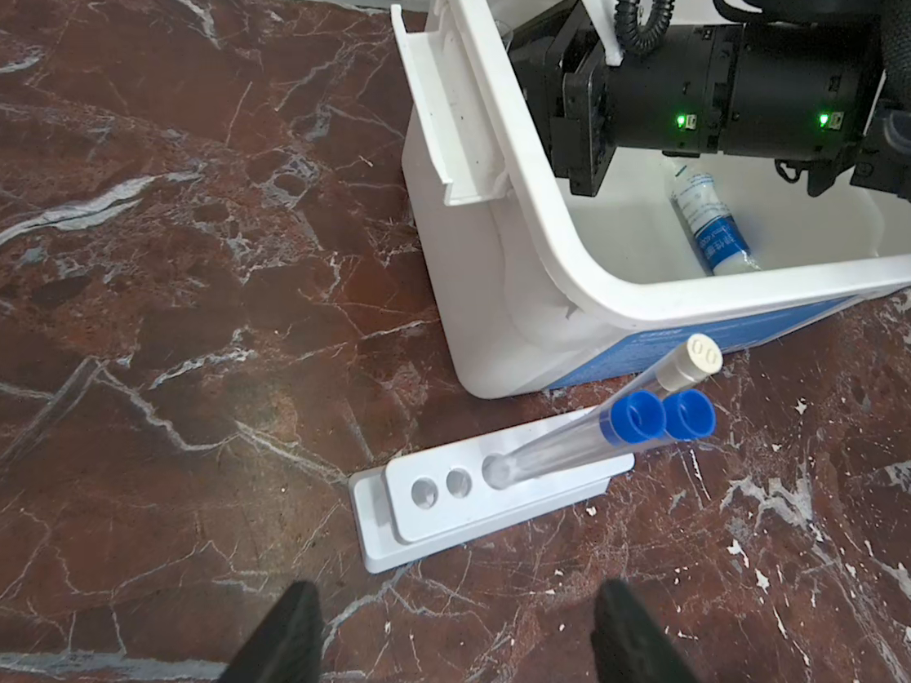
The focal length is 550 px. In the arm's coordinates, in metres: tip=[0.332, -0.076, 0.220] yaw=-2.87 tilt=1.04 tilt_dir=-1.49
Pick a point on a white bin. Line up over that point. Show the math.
White bin: pixel (573, 286)
Where the gripper would land: (319, 644)
Offset right in the image ≈ 0.056 m
Offset up in the image ≈ 0.096 m
Image right, in the arm's axes = (cos(yaw), sin(yaw)) = (cos(-2.87), sin(-2.87)) = (-0.963, -0.268)
Image up, in the arm's axes = (-sin(yaw), cos(yaw)) = (0.268, -0.963)
Move = offset right × image right + offset up × image up = 0.056 × (-0.963, -0.268) + 0.096 × (0.268, -0.963) = (-0.028, -0.107) m
Target = tip + move = (0.332, -0.076) + (-0.028, -0.107) = (0.304, -0.183) m
Length of the move = √((-0.028)² + (-0.107)²) = 0.111 m
Lined up before the move (within 0.02 m)? 0.111 ≥ 0.02, so no
